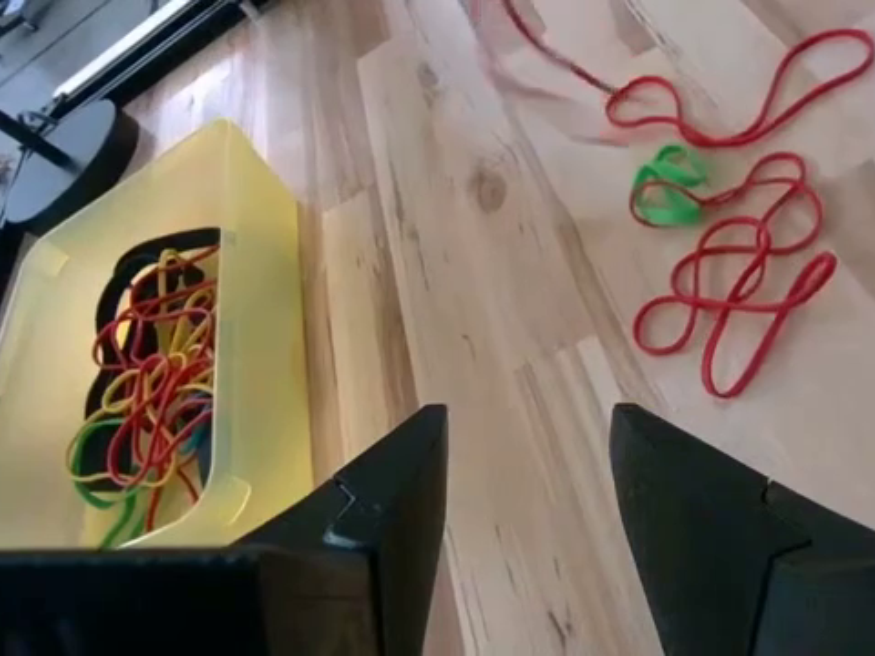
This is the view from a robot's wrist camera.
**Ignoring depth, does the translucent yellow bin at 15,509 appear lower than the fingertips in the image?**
Yes

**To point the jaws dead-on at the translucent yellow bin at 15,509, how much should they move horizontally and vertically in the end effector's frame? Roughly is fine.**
Left by 26 centimeters, then down by 14 centimeters

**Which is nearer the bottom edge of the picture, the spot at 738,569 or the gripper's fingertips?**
The spot at 738,569

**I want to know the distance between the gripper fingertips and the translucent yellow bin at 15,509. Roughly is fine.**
Approx. 34 centimeters

